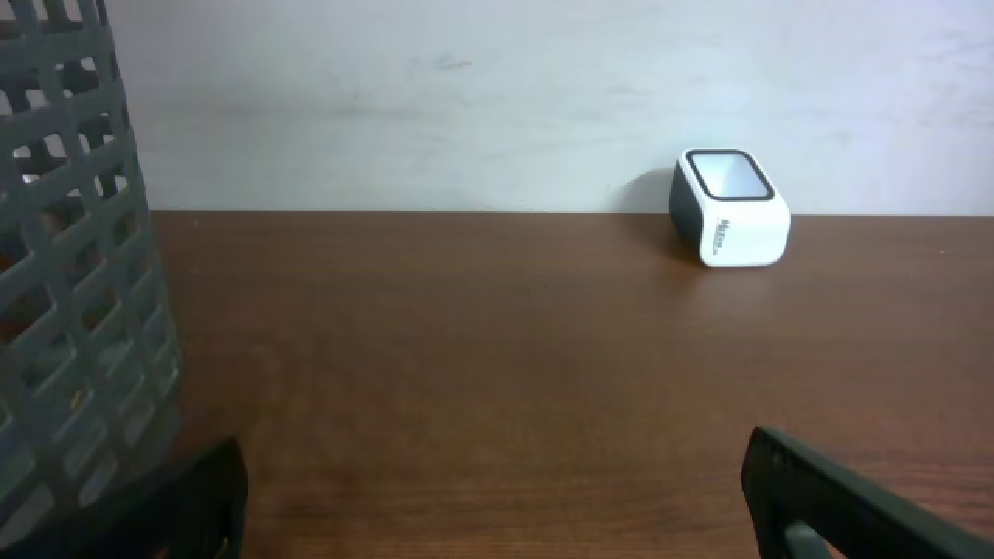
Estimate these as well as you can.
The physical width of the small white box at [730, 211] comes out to 11.6 cm.
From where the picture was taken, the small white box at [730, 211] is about 48.6 cm away.
